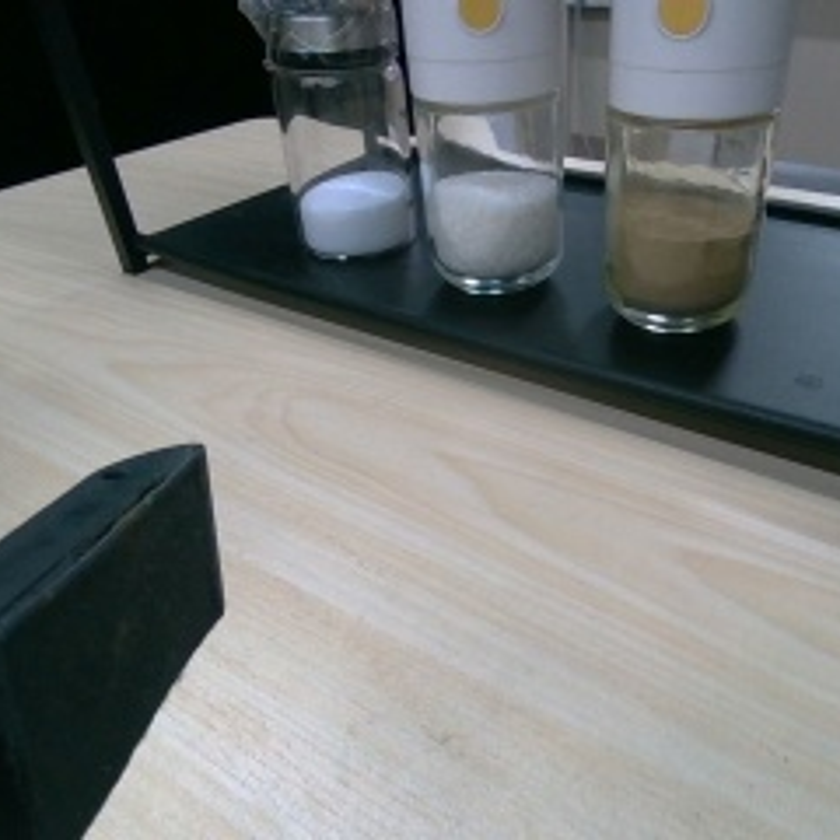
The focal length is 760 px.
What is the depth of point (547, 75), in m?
0.28
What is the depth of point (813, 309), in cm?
31.3
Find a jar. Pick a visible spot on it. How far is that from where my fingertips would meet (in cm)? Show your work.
Where the fingertips would meet: pixel (559, 465), depth ≈ 11.2 cm
Jar: pixel (488, 61), depth ≈ 27.0 cm
Ahead = object depth − fingertip depth = 27.0 − 11.2 = 15.8 cm
Right of the fingertips ≈ -1.3 cm
Down from the fingertips ≈ -13.4 cm
Total distance = √(ahead² + right² + down²) = √(15.8² + (-1.3)² + (-13.4)²) = 20.8 cm
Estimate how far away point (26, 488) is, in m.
0.25
